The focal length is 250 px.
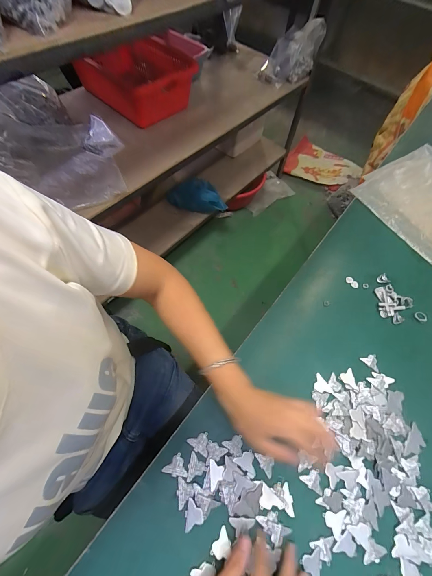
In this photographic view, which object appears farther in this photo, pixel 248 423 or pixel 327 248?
pixel 327 248

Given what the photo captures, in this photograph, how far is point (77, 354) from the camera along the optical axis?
0.231 meters

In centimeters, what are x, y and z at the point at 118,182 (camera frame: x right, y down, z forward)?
(-28.1, -30.4, 73.2)

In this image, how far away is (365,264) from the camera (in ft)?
1.804

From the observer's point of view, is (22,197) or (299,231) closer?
(22,197)

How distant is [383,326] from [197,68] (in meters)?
0.928

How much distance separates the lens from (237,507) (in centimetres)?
34.6

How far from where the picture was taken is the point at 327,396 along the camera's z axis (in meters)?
0.425

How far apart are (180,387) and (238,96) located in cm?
117.0

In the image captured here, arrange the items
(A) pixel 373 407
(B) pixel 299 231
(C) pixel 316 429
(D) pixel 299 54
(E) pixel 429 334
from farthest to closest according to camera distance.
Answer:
(B) pixel 299 231 > (D) pixel 299 54 > (E) pixel 429 334 > (A) pixel 373 407 > (C) pixel 316 429

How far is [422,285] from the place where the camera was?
1.770ft

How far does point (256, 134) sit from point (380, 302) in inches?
48.83

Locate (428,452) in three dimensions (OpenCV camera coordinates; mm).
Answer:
(336, 261, 403)

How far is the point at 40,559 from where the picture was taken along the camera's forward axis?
2.657 ft

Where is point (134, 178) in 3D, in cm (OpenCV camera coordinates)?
(-30.4, -41.1, 95.1)

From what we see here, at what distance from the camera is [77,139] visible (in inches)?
33.10

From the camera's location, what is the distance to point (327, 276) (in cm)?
55.7

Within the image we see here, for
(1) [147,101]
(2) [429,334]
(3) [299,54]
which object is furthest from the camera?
(3) [299,54]

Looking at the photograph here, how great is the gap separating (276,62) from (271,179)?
0.605 m

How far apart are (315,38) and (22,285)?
1343 mm

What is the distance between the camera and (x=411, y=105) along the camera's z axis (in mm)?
1140

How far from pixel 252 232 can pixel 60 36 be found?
112.9cm

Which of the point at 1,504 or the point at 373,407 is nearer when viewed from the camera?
the point at 1,504
